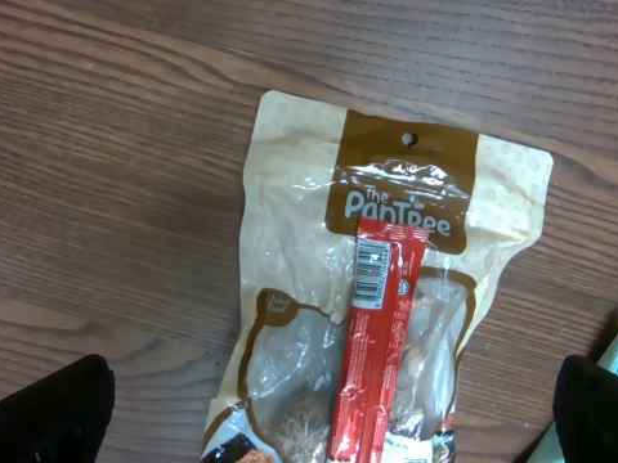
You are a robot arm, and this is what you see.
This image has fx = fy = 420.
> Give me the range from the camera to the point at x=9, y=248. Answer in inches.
9.4 inches or so.
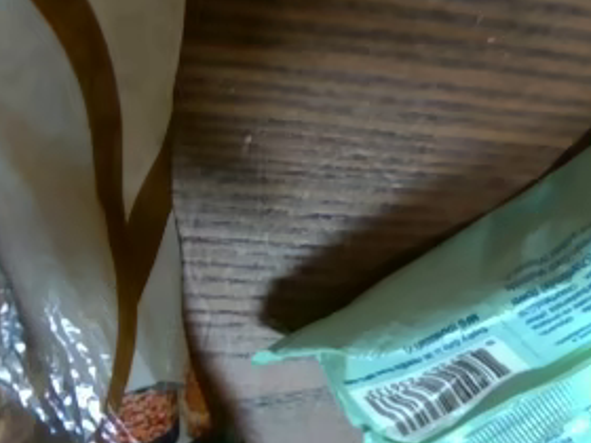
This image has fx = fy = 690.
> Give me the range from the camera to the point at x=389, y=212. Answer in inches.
4.8 inches or so.
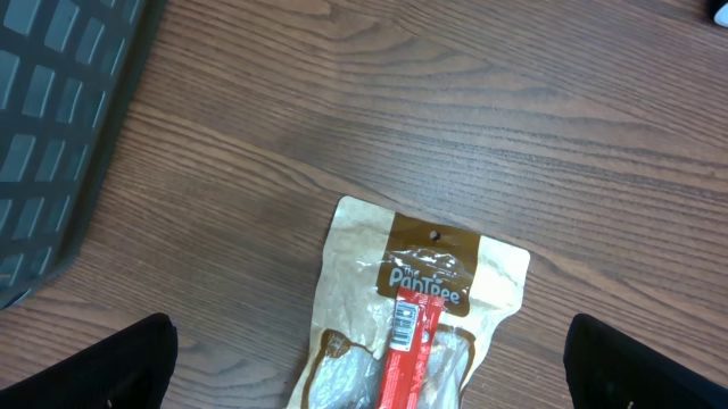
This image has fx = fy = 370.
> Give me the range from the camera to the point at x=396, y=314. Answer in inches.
10.2 inches or so.
